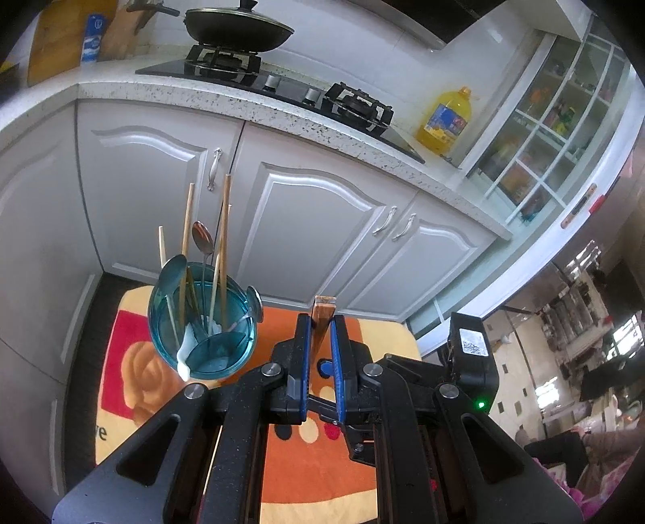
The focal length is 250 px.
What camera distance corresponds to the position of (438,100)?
0.80 meters

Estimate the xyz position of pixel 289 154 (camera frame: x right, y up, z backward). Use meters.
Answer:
(-0.061, 0.230, -0.484)

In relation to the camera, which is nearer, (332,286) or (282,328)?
(282,328)

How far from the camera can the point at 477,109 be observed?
2.774 ft

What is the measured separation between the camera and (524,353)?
1.69 metres

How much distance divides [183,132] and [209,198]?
17.8 centimetres

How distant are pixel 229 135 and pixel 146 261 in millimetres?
523

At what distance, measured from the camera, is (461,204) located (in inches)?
23.13

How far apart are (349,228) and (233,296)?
44.2cm

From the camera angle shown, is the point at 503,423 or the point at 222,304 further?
the point at 503,423

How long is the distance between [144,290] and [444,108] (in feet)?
3.74

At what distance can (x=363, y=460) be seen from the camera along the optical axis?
0.451 ft

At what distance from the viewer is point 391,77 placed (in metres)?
0.78

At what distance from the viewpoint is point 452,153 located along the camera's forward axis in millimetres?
1015

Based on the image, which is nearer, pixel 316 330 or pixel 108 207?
pixel 316 330

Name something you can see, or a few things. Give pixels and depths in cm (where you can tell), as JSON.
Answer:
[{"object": "black wok", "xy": [238, 28]}, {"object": "speckled counter", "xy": [281, 108], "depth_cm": 39.8}, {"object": "long brown wooden stick", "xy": [323, 306], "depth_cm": 11.5}, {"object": "cup", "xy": [203, 322], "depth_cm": 28.0}, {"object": "yellow oil bottle", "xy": [445, 120], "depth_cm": 79.9}]

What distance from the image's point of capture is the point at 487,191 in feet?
2.79

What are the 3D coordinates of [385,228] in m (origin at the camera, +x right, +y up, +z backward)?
(0.186, 0.098, -0.669)
